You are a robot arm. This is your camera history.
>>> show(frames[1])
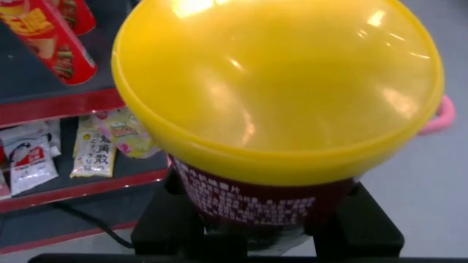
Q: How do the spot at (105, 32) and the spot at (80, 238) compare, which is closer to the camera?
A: The spot at (105, 32)
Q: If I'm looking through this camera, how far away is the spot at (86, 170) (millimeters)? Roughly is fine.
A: 762 mm
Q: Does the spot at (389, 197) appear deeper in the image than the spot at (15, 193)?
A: Yes
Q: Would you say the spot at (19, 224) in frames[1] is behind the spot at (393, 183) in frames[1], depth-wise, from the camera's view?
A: No
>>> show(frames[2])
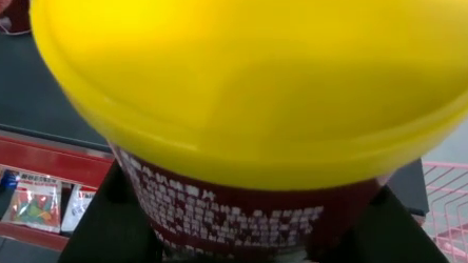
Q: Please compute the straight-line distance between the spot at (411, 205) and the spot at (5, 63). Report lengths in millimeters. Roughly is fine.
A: 449 mm
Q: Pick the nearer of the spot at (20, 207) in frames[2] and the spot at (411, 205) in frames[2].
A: The spot at (411, 205) in frames[2]
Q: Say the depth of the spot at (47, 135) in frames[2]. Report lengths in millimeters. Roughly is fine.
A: 328 mm
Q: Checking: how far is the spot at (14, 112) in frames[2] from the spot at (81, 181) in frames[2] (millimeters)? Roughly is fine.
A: 104 mm
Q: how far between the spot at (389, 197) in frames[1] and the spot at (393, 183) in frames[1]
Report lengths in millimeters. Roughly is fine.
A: 86 mm
